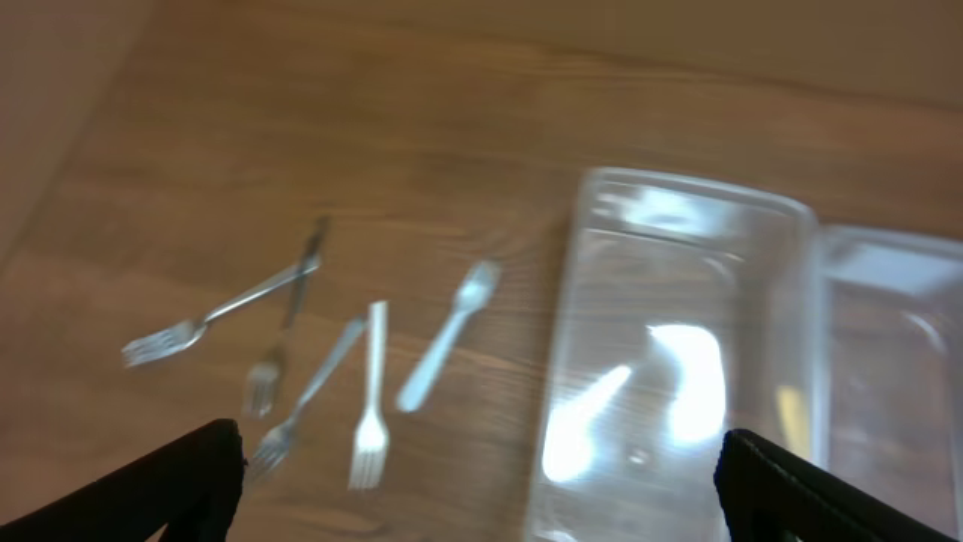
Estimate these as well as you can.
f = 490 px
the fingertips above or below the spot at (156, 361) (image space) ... Below.
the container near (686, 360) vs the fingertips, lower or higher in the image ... Higher.
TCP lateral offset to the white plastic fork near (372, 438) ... Left: 9.9 cm.
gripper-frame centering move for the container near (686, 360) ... Right: 18.9 cm, then down: 20.0 cm.
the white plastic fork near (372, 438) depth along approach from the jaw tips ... 25.5 cm.
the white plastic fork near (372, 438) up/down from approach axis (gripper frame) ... Down: 25.3 cm.
